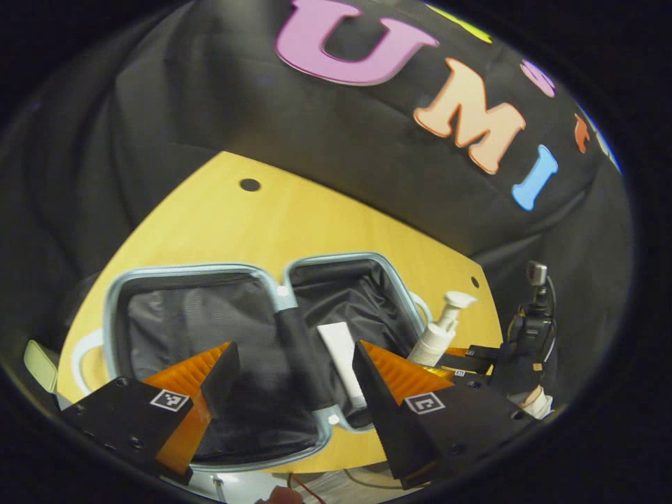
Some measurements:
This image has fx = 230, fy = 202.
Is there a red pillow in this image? No
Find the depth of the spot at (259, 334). Its depth is about 256 mm.
